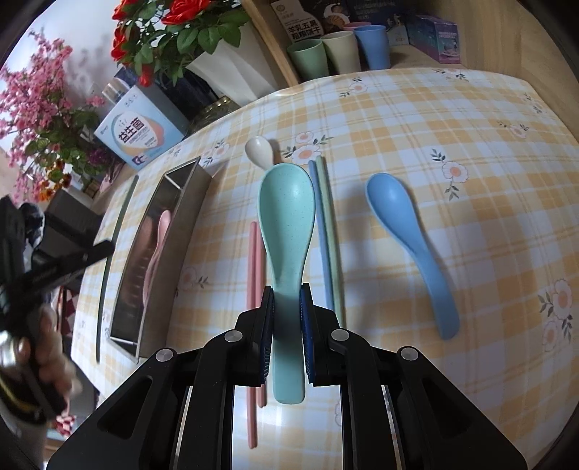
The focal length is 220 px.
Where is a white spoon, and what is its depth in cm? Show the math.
Location: (258, 149)
Edges: (250, 161), (270, 145)
Size in pixels = √((270 - 250)² + (161 - 145)²) = 26 px
Real size ≈ 3.4 cm
Distance = focal length × real size / size in pixels = 220 × 3.4 / 26 = 28.8 cm
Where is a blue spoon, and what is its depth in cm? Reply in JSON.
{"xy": [389, 199], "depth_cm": 17.4}
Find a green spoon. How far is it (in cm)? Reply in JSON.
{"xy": [286, 206], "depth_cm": 14.0}
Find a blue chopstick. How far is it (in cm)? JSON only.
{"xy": [320, 221], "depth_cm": 20.6}
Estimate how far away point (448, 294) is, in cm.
12.1
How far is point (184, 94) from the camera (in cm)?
53.6
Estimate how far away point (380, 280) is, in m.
0.16
